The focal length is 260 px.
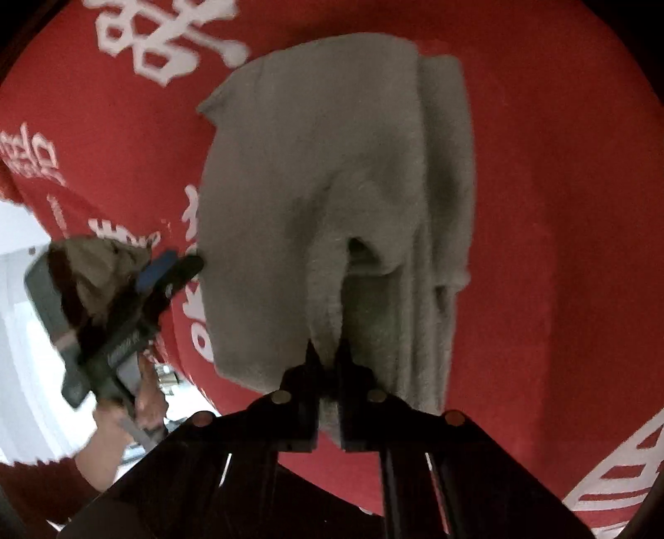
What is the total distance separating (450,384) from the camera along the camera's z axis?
12.5cm

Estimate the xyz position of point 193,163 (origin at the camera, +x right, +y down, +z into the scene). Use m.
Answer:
(-0.208, -0.186, 0.329)

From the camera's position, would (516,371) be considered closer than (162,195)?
Yes

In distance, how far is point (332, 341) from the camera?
11.3cm

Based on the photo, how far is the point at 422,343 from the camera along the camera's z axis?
0.374ft

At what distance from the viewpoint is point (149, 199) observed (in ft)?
1.444

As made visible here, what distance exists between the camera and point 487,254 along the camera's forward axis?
112 mm

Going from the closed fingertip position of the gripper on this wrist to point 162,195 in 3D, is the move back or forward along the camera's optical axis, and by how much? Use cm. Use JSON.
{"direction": "forward", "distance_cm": 29.7}

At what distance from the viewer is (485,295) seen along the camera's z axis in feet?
0.375

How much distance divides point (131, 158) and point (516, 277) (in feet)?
1.636

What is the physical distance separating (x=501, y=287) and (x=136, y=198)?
2.077 feet

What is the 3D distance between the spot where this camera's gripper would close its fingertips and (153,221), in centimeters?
67.5

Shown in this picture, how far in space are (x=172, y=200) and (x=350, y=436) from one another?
548 mm

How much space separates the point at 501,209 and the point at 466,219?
2.3cm

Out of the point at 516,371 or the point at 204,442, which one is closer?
the point at 204,442

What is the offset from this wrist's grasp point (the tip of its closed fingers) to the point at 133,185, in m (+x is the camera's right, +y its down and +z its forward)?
(-0.386, -0.230, 0.244)

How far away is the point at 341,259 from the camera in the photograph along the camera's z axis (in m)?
0.113

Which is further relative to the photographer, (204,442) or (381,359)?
(381,359)

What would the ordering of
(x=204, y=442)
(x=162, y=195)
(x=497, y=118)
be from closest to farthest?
(x=204, y=442), (x=497, y=118), (x=162, y=195)

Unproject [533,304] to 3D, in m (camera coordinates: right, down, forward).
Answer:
(0.109, 0.012, 0.101)

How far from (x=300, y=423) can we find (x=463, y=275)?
99mm

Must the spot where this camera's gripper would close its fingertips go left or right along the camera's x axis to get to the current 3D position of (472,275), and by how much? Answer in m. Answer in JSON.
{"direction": "right", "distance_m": 0.075}

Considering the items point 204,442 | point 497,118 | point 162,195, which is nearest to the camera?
point 204,442

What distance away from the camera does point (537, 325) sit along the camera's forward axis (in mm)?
100

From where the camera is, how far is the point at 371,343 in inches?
4.70

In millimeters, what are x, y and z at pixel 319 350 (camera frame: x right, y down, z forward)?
(-3, 31, 113)

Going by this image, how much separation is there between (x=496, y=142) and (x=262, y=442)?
0.553ft
